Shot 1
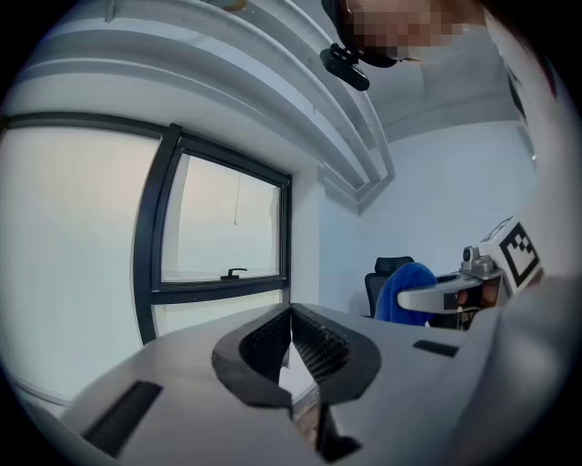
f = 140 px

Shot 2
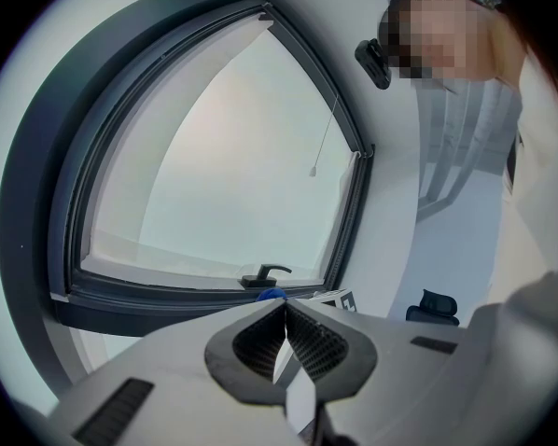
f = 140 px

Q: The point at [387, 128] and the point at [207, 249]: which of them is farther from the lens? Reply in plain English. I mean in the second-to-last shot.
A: Comparing the point at [207, 249] and the point at [387, 128], the more distant object is the point at [387, 128].
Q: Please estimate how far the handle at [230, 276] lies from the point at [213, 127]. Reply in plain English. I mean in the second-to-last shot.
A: Going straight from the handle at [230, 276] to the point at [213, 127] covers 34.4 in.
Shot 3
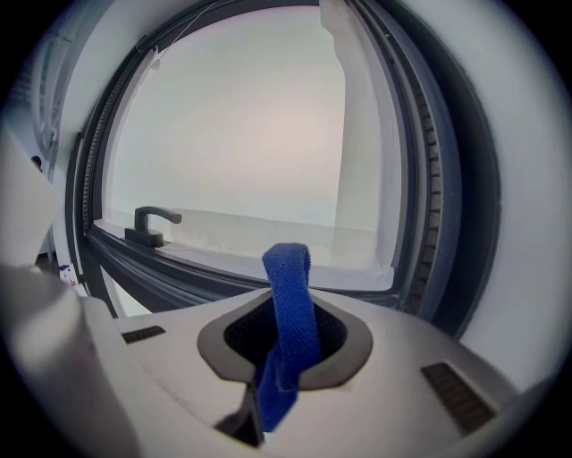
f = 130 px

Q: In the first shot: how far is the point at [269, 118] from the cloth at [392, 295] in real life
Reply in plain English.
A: The segment joining the cloth at [392, 295] and the point at [269, 118] has a length of 35.4 in.
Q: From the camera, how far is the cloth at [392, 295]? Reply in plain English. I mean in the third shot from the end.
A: Relative to the camera, the cloth at [392, 295] sits at a depth of 5.7 in.
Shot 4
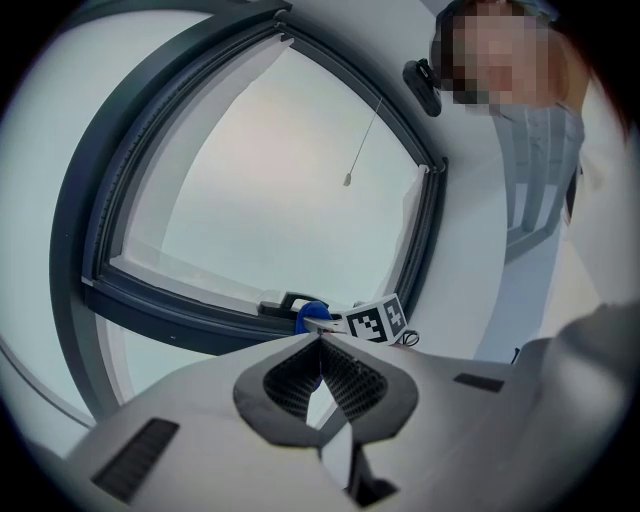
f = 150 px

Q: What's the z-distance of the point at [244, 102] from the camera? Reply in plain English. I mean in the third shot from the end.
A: The point at [244, 102] is at a depth of 10.8 in.
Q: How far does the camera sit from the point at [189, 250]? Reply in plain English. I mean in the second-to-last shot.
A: The camera is separated from the point at [189, 250] by 6.7 in.
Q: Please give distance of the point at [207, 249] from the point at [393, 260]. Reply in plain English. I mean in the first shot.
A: The distance separating the point at [207, 249] and the point at [393, 260] is roughly 51.2 in.
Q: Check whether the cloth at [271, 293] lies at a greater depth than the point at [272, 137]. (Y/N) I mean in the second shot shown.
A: N
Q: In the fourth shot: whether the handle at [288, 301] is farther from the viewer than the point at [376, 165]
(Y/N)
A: N
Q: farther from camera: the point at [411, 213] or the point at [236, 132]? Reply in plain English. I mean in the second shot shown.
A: For the point at [411, 213] versus the point at [236, 132], the deeper object is the point at [411, 213].
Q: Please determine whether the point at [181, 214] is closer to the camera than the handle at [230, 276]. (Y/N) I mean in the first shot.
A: Y
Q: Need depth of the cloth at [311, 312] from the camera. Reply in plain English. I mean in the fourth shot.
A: The camera is separated from the cloth at [311, 312] by 12.2 in.
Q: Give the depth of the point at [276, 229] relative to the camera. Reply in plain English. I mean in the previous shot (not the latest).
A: The point at [276, 229] has a depth from the camera of 6.6 in.
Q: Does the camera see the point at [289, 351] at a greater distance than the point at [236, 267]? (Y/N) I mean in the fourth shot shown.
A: N
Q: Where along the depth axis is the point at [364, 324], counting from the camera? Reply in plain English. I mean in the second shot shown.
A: By my estimate, the point at [364, 324] is 2.3 in from the camera.
